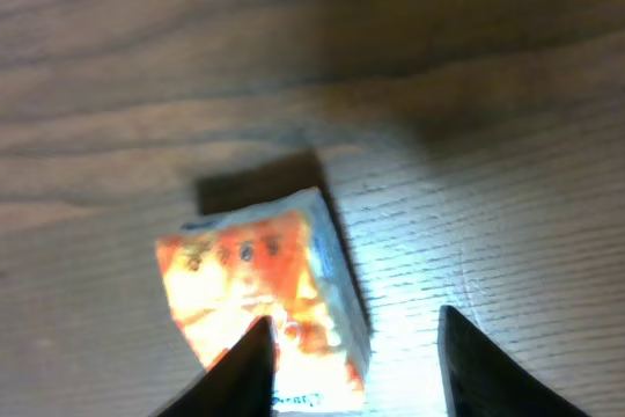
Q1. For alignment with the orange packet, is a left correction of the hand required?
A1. yep

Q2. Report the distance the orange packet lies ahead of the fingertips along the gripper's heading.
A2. roughly 0.8 in

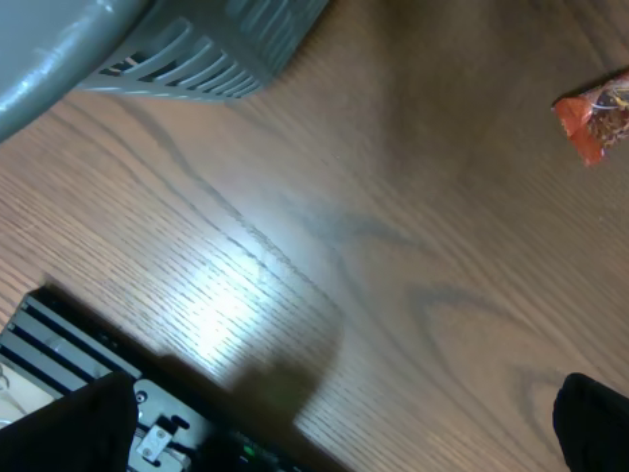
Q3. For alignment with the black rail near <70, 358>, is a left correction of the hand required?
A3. yep

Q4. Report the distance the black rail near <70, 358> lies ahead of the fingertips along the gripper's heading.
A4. roughly 7.5 in

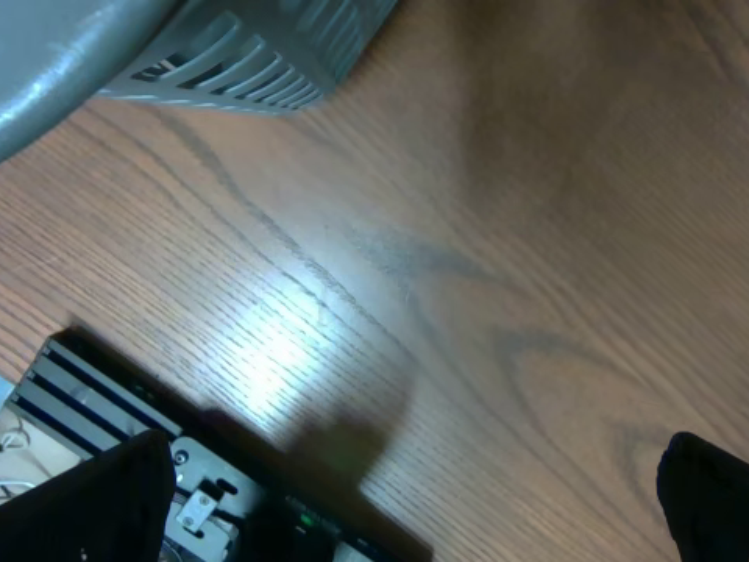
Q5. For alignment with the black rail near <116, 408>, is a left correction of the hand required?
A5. yep

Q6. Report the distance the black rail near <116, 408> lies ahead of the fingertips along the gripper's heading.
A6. roughly 7.6 in

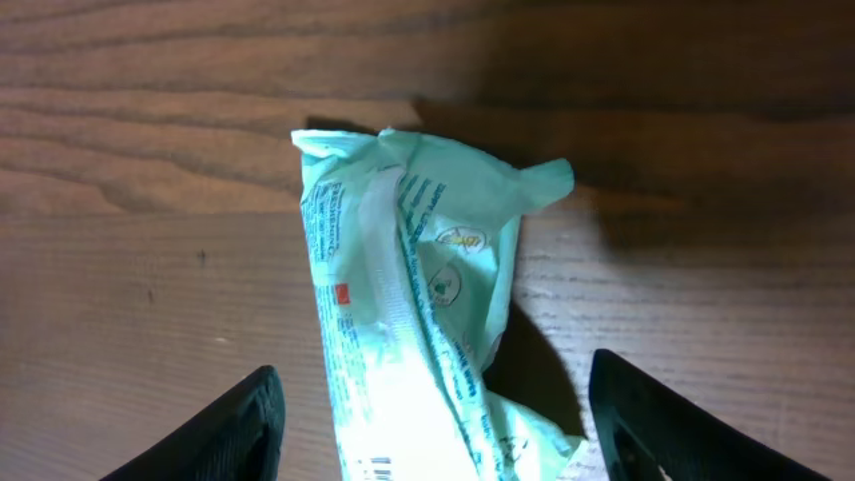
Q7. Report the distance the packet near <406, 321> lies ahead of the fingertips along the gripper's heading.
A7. roughly 0.4 in

